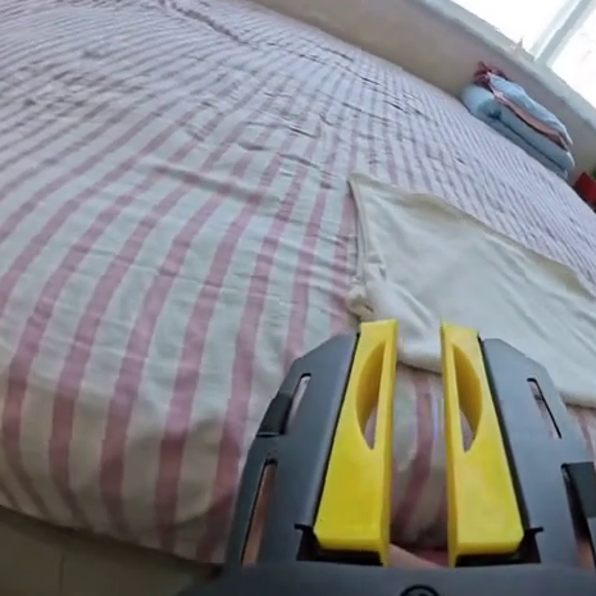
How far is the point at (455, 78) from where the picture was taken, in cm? 289.3 centimetres
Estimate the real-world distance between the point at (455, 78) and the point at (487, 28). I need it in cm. 69.4 centimetres
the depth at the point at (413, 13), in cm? 262.2 centimetres
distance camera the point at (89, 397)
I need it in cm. 34.3 centimetres
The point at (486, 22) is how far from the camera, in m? 2.681 metres
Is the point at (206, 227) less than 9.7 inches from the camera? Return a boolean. false
